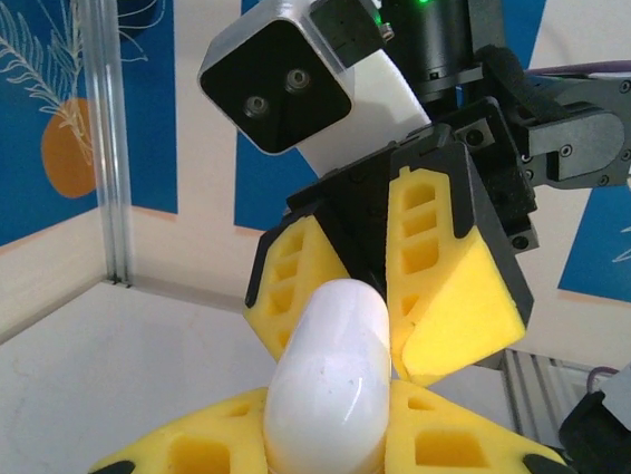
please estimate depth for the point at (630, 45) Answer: About 546 mm.
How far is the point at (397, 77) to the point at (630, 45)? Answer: 562 mm or so.
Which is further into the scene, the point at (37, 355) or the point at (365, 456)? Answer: Farther: the point at (37, 355)
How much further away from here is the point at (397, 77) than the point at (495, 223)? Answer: My estimate is 37 mm.
